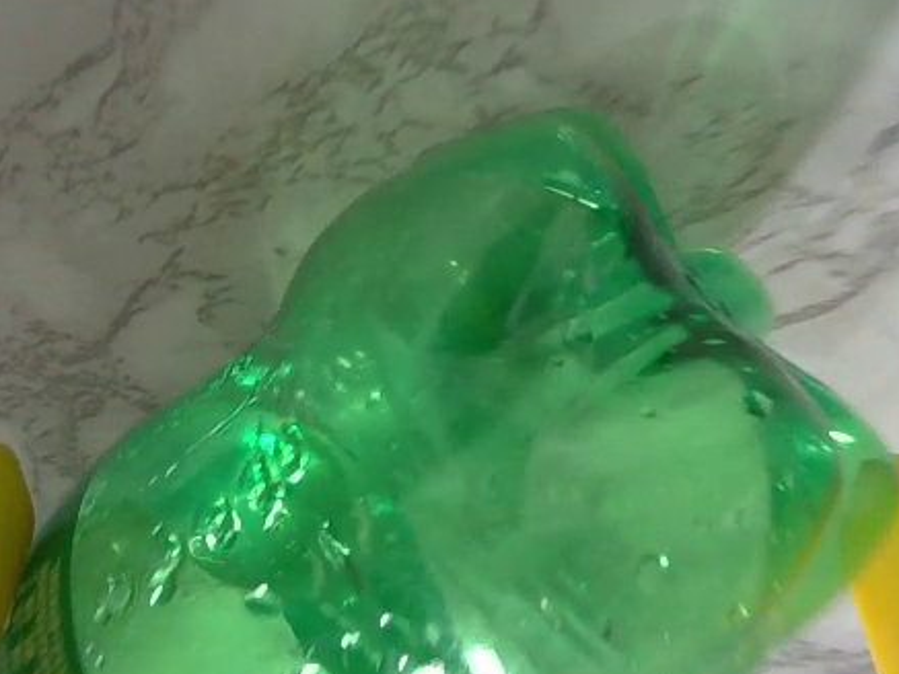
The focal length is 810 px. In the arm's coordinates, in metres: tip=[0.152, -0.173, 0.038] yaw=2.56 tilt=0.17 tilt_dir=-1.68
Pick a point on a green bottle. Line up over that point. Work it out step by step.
Green bottle: at (299, 551)
Spot straight below the gripper: (431, 491)
Offset right in the image ≈ -0.011 m
Offset up in the image ≈ 0.006 m (measured parallel to the ground, though from here the point appears below the landing spot)
Image right, in the arm's axes = (cos(yaw), sin(yaw)) = (cos(2.56), sin(2.56)) = (-0.836, 0.549)
Image up, in the arm's axes = (-sin(yaw), cos(yaw)) = (-0.549, -0.836)
Move = offset right × image right + offset up × image up = -0.011 × (-0.836, 0.549) + 0.006 × (-0.549, -0.836) = (0.006, -0.011) m
Goal = tip + move = (0.152, -0.173) + (0.006, -0.011) = (0.158, -0.184) m
Distance to move = √(0.006² + (-0.011)²) = 0.013 m
Lined up before moving (within 0.02 m)? 0.013 < 0.02, so yes
